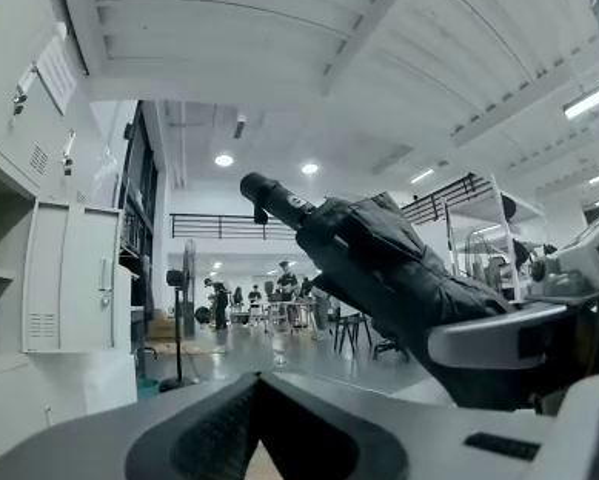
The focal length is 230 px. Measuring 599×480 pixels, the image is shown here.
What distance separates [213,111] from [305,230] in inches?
220.37

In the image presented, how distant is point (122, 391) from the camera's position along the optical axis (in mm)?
791

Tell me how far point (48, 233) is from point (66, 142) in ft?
1.14

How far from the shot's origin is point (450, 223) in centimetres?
235.3

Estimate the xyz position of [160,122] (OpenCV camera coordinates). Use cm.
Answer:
(-298.9, -272.8, 432.2)

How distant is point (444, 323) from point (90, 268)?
0.73 metres

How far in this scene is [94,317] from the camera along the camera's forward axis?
1.461ft

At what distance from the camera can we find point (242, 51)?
4.917 ft

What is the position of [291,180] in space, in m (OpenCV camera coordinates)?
(-0.187, -1.634, 6.347)

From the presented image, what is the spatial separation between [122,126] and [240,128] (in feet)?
10.69

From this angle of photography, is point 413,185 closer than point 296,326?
No

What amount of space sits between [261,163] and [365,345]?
16.029 feet

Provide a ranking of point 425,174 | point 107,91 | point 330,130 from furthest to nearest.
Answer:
point 425,174
point 330,130
point 107,91

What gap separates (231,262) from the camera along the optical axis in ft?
18.65

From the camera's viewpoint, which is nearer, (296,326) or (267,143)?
(296,326)

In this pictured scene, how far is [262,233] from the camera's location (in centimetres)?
603.3

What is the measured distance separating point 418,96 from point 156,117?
4894mm

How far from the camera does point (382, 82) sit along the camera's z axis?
1939mm

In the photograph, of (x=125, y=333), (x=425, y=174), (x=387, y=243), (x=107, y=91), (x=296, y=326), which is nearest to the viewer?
(x=387, y=243)

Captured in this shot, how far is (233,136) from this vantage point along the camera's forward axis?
5.23 m

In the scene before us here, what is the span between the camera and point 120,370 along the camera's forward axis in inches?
32.59

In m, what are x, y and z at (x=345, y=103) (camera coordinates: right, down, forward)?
(0.459, -1.253, 2.024)

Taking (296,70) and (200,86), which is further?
(296,70)
